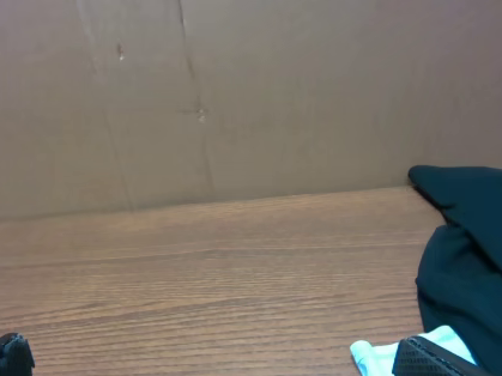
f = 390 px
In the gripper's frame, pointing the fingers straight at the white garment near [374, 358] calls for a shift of 5.0 inches to the right and 6.2 inches down.
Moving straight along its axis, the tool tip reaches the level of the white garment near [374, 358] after 6.2 inches.
